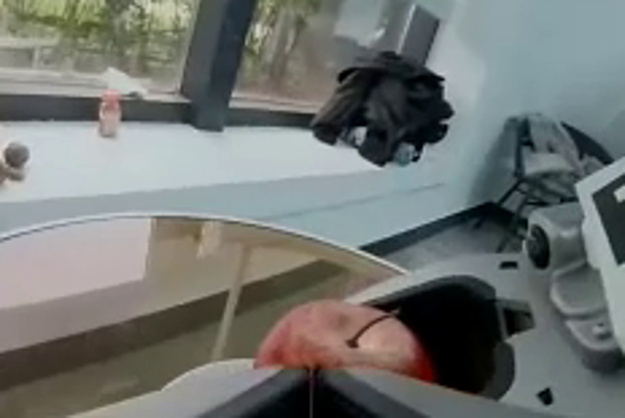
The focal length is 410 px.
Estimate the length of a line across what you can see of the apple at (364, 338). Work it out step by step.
Physical size: about 6.5 cm
Opposite edges: (270, 331), (417, 342)
Size in pixels = sqrt((417 - 270)^2 + (342 - 331)^2) = 147 px
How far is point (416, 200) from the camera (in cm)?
161.5
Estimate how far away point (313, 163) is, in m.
1.089
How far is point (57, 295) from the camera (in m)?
0.310
